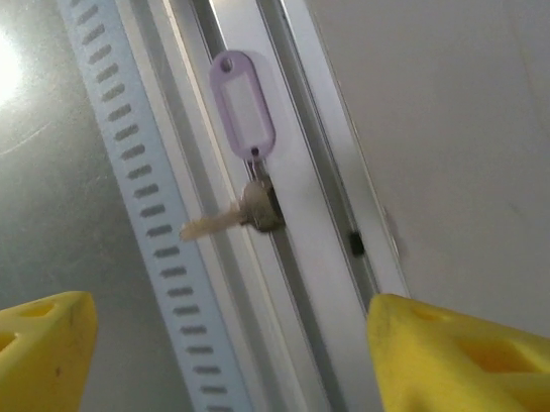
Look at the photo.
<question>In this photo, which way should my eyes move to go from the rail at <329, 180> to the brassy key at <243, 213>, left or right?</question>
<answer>left</answer>
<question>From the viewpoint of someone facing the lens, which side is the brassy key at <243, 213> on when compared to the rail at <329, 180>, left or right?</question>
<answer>right</answer>
